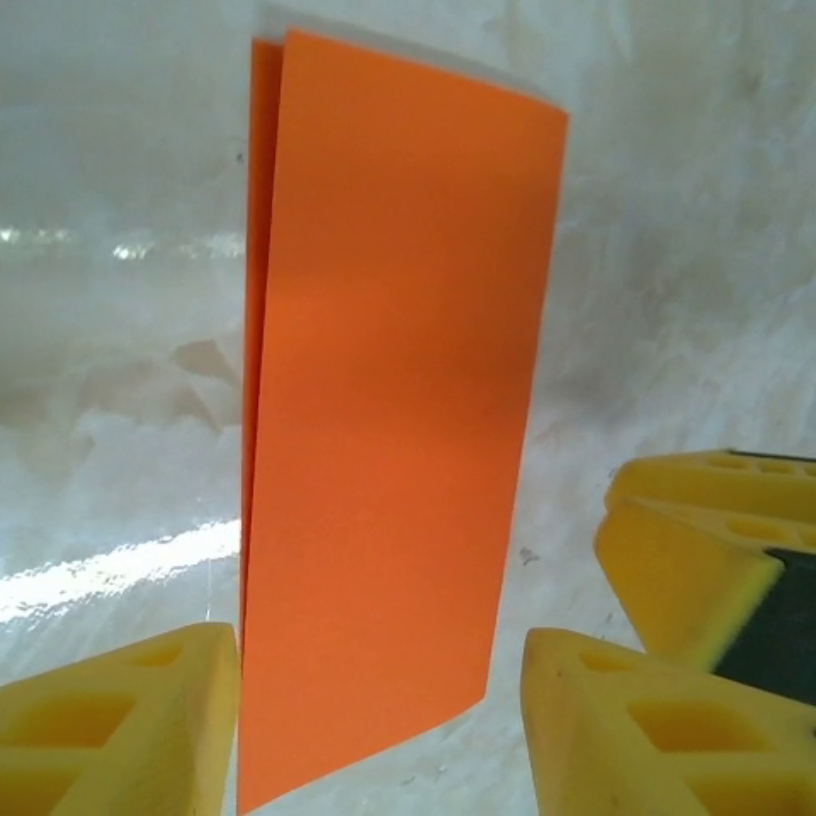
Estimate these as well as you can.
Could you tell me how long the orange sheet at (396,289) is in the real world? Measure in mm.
195

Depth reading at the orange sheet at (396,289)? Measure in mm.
166

